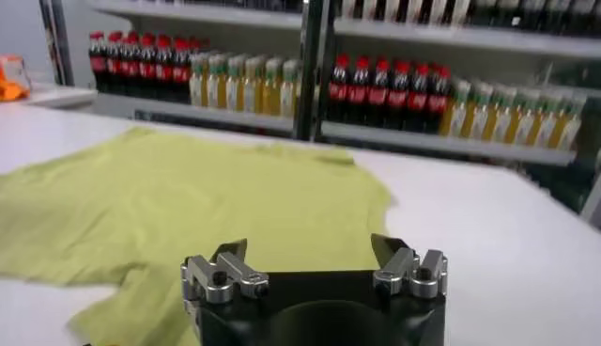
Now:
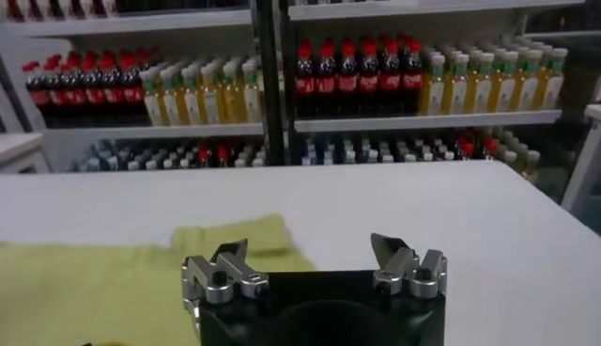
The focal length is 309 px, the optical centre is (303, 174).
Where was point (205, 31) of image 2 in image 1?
[254, 32]
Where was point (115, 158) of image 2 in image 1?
hidden
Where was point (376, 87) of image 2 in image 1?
[402, 104]
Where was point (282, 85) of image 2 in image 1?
[317, 88]
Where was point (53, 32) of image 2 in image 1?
[125, 8]
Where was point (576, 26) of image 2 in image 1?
[597, 78]
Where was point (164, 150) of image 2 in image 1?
hidden
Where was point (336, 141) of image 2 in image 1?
hidden
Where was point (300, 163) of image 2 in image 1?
hidden
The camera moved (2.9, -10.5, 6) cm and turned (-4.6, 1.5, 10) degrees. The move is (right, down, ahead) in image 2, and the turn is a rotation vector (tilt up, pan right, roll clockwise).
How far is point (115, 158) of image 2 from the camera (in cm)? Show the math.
Match in image 1: hidden, so can't triangulate
Depth by eye ≈ 120.4 cm
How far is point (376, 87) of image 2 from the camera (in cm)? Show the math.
Match in image 1: (402, 104)
Lens distortion: small
Without the rotation = (402, 104) rotated by (4.6, -1.5, -10) degrees = (379, 62)
Parallax in y = 62 − 87 = -25 px
Pixels from centre = 62 − 174 = -112 px
Depth = (focal length × move down − pixels from centre × move ahead) / parallax = (309 × (-10.5) − (-112) × 6) / (-25) = (-3244.5 − (-672)) / (-25) = -2572.5 / (-25) = 102.9 cm
